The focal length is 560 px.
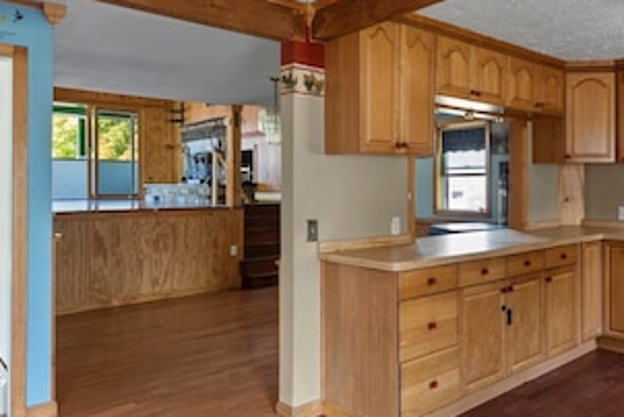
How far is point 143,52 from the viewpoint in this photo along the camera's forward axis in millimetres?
4287

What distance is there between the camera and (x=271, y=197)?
8.45 meters

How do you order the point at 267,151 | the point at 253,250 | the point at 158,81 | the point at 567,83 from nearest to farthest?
the point at 567,83
the point at 158,81
the point at 253,250
the point at 267,151

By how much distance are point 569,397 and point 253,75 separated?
3542 millimetres

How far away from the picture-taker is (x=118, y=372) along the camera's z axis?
13.4 feet

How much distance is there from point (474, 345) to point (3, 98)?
9.76ft

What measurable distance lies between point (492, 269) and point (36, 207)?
99.2 inches

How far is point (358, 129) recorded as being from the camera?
9.68 feet

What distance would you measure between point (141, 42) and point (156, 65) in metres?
0.69

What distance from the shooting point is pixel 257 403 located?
3.42 m

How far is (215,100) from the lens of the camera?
6324 mm

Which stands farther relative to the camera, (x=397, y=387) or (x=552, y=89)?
(x=552, y=89)

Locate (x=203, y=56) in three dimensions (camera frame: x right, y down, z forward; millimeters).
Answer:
(-776, -1148, 4352)

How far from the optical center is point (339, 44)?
10.0 ft

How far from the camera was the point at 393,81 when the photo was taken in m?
3.04

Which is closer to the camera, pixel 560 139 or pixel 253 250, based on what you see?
pixel 560 139

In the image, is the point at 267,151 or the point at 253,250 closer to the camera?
the point at 253,250

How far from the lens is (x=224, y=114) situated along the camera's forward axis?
790 cm

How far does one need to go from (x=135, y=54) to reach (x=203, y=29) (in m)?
0.98

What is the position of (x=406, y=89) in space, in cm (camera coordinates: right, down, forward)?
(54, -67, 308)

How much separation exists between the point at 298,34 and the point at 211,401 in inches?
86.0

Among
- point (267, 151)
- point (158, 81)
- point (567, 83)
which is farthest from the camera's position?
point (267, 151)

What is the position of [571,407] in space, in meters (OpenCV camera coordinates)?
(1.51, 1.15, 3.09)
